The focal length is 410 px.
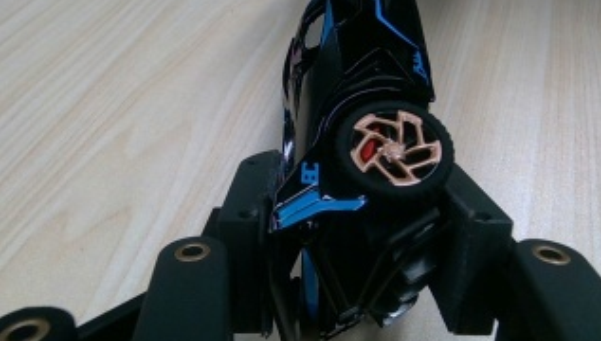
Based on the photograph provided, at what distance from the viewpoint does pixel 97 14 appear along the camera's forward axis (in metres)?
0.213

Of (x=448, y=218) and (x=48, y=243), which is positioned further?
(x=48, y=243)

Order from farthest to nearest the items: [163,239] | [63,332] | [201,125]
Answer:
[201,125] → [163,239] → [63,332]

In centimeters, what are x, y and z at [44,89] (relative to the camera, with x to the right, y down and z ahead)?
(-11.4, -3.6, 18.4)

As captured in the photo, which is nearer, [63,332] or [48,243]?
[63,332]

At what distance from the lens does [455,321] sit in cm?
7.5

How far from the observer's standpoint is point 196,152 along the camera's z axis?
158 mm

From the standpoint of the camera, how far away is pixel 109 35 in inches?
7.96

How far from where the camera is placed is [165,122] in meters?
0.168

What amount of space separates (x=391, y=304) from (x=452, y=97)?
0.112m

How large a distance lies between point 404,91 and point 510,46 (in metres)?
0.131

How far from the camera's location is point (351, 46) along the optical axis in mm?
82

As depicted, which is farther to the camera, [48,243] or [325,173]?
[48,243]

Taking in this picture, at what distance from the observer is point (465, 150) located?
0.149 meters

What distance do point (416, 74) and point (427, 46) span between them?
11.6 centimetres

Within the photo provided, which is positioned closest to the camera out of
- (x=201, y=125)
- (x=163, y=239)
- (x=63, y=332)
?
(x=63, y=332)

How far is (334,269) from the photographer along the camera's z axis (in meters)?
0.075

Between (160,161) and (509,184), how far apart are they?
12.7cm

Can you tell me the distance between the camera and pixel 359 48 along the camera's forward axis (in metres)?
0.081

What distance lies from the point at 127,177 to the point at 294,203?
0.103 metres

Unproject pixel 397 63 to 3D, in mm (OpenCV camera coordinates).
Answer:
(19, -21, 79)

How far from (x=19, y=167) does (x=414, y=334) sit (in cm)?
15.5

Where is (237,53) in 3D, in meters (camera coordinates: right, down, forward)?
(-0.029, -0.053, 0.187)
